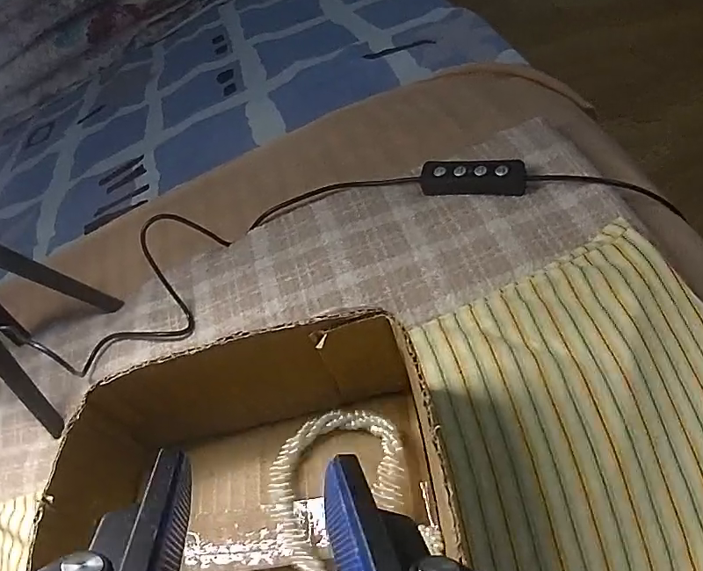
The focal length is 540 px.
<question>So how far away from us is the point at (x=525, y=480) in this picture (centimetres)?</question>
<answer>21.2 centimetres.</answer>
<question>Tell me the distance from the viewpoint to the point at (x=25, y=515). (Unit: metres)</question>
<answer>0.272 metres.</answer>
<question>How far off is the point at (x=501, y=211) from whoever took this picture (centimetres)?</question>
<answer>32.3 centimetres.</answer>
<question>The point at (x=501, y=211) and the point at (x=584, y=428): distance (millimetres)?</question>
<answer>150 millimetres.</answer>
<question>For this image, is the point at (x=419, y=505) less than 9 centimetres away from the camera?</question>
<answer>Nope.</answer>
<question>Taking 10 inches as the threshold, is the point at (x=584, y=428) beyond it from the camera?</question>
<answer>Nope.</answer>
